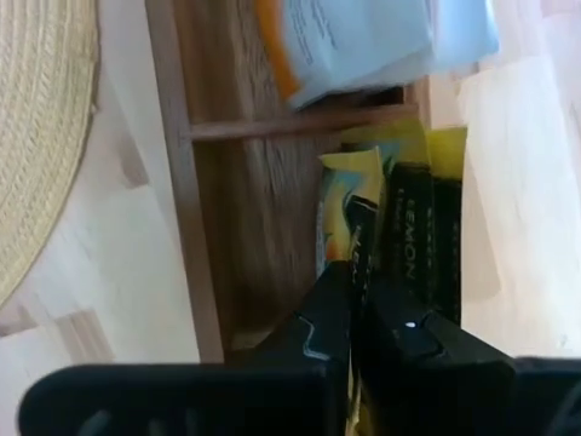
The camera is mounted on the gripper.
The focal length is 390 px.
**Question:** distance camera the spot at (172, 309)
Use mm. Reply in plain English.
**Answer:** Relative to the camera, the spot at (172, 309) sits at a depth of 177 mm.

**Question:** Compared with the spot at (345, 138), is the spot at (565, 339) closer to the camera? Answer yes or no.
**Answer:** No.

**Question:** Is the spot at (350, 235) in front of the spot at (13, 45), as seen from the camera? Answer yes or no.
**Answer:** Yes.

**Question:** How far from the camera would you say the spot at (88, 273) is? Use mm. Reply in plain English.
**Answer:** Measured from the camera, the spot at (88, 273) is 176 mm away.

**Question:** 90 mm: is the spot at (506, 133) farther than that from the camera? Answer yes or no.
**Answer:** Yes.

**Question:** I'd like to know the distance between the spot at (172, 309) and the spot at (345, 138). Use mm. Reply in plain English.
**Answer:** The spot at (345, 138) lies at a distance from the spot at (172, 309) of about 105 mm.

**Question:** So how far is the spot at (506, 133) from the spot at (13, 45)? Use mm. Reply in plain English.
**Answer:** The distance from the spot at (506, 133) to the spot at (13, 45) is 201 mm.

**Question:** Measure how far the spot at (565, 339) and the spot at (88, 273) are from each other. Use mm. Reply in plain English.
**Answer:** distance from the spot at (565, 339) to the spot at (88, 273) is roughly 219 mm

